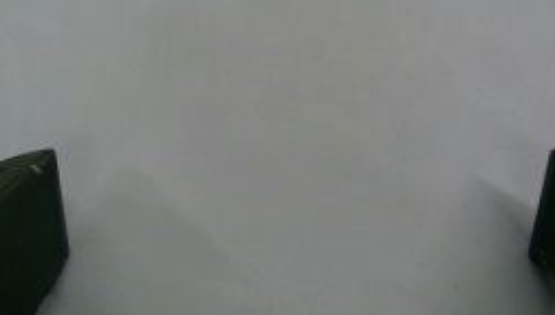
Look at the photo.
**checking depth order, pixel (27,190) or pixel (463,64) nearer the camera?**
I'd say pixel (27,190).

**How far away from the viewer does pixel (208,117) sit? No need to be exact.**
Maybe 109mm.

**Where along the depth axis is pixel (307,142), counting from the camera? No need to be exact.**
108mm or so.

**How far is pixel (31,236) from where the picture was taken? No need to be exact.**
73mm.

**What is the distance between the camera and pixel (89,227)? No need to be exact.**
About 98mm.

